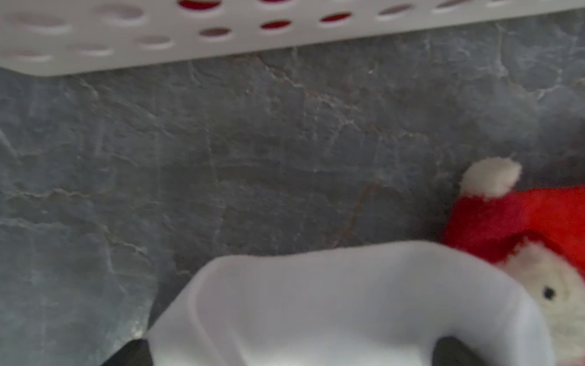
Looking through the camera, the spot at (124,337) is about 9.7 centimetres away.
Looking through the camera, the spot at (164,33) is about 6.6 centimetres away.
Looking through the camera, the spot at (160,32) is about 6.6 centimetres away.
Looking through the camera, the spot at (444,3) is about 7.5 centimetres away.
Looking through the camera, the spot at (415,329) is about 9.4 centimetres away.
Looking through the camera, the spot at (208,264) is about 9.7 centimetres away.
